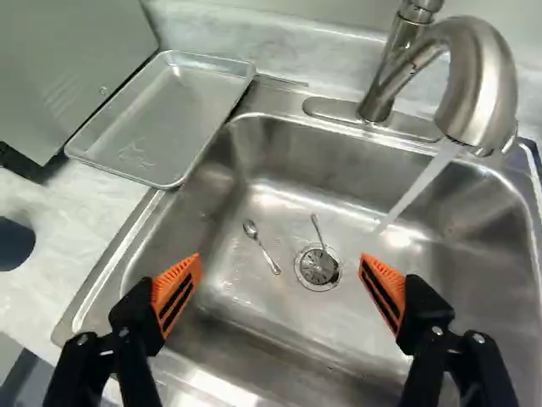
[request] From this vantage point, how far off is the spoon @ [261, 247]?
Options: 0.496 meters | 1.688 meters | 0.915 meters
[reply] 0.496 meters
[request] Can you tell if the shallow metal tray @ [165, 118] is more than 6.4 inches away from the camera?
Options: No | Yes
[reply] Yes
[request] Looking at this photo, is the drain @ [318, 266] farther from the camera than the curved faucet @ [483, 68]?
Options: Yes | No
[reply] Yes
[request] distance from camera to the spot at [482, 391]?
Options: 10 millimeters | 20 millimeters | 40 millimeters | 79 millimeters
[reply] 79 millimeters
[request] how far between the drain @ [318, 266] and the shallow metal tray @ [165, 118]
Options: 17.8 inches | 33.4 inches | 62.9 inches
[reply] 17.8 inches
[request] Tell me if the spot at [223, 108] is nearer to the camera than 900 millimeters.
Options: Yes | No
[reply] Yes
